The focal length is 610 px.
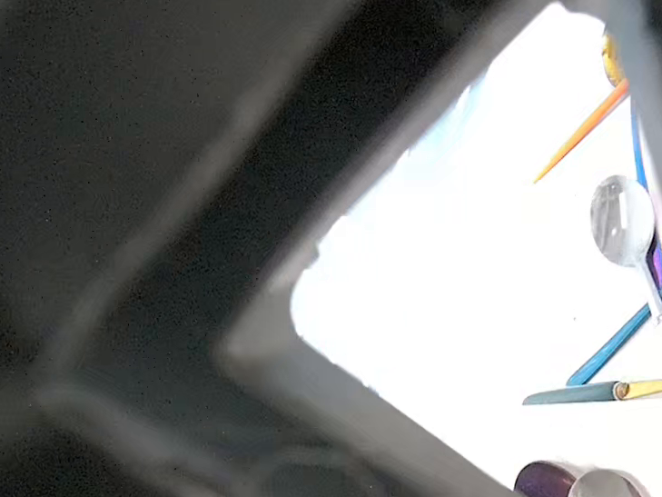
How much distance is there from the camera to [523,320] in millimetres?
359

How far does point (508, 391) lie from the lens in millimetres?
341

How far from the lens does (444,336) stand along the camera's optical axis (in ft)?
1.500

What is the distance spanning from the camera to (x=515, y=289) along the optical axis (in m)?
0.385

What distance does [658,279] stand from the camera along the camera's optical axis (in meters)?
0.258

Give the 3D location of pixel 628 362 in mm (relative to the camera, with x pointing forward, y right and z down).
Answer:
(253, 134, 46)

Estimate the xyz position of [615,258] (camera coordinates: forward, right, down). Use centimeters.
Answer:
(29.7, 14.5, 0.3)

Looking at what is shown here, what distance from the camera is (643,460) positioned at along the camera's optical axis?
219 millimetres

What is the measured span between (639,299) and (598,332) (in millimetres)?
28

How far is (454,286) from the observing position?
0.481m

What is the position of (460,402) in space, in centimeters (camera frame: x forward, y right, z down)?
(39.1, 8.4, 9.4)

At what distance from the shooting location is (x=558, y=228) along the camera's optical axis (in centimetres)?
36.4

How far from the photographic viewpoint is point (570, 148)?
393 millimetres
